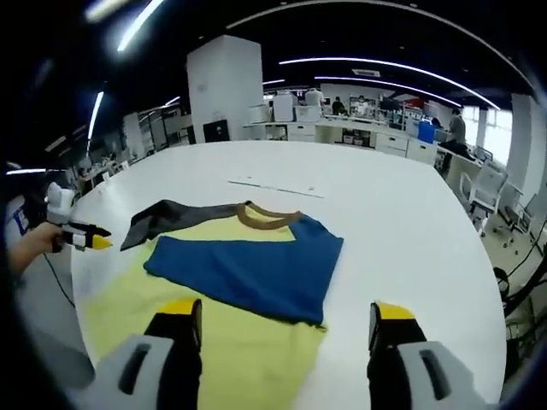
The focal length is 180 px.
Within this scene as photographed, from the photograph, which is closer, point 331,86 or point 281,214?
point 281,214

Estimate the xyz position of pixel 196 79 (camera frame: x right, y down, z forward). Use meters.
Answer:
(-1.505, -2.448, 2.175)

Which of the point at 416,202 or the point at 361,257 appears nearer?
the point at 361,257

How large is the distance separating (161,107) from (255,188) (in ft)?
21.021

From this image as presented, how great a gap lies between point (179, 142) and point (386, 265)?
6.486m

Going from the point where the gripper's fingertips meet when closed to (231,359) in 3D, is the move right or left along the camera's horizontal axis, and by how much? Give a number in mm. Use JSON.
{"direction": "left", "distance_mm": 66}

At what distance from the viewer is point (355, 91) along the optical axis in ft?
14.939

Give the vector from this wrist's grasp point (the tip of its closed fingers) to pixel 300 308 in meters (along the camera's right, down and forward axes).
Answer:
(0.010, 0.050, 0.063)

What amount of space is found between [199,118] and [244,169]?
9.349 feet

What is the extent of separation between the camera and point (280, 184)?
19.55 inches

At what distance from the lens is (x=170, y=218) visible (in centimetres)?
37.0

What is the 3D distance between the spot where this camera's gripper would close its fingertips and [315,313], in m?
0.081

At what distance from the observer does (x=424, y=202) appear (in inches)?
15.17

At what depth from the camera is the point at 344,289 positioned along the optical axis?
21.5 cm

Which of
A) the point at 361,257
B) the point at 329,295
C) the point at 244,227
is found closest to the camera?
the point at 329,295

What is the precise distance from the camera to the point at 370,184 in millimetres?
479

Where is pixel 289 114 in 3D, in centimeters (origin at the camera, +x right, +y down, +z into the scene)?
(9.8, -140.2, 214.8)

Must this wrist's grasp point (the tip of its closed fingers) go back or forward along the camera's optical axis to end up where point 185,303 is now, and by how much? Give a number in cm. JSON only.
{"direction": "back", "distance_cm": 4.1}

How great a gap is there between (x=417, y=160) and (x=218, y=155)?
2.142 metres

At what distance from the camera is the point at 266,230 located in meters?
0.324

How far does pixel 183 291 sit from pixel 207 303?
0.047 meters

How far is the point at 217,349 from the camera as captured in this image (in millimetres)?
152

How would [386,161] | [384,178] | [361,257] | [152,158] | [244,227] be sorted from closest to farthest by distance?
[361,257], [244,227], [384,178], [386,161], [152,158]

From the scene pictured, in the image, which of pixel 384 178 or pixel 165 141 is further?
pixel 165 141

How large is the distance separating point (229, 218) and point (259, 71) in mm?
3642

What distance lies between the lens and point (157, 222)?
35.8 centimetres

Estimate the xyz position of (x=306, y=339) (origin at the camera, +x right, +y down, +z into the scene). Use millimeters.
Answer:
(26, 130, 161)
